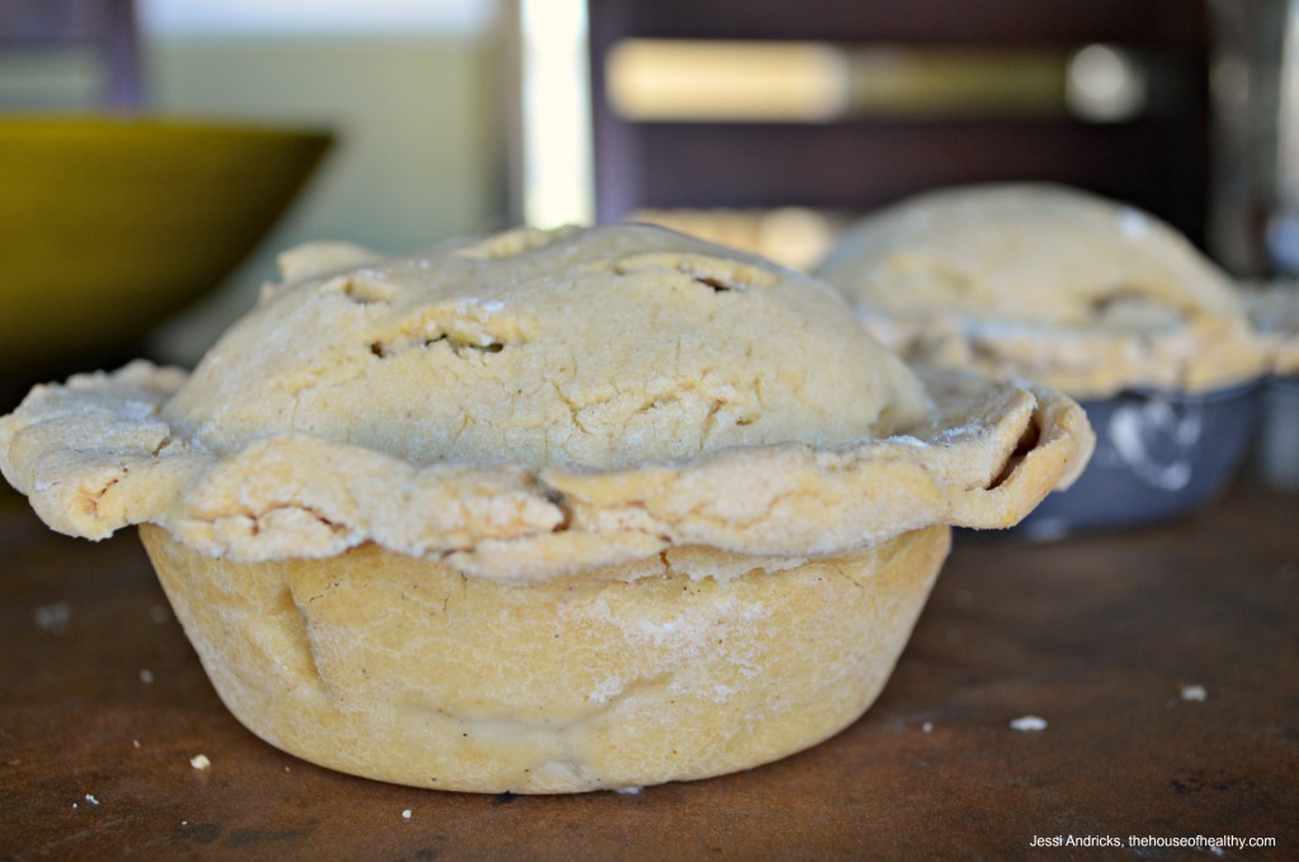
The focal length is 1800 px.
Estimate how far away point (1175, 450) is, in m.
0.435
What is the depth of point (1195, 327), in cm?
41.9
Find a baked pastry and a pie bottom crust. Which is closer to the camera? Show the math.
Baked pastry: pixel (1047, 292), depth ≈ 42.6 cm
Pie bottom crust: pixel (548, 659), depth ≈ 28.7 cm
Compare the depths: 28.7 < 42.6
Closer: pie bottom crust
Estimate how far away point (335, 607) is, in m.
0.289
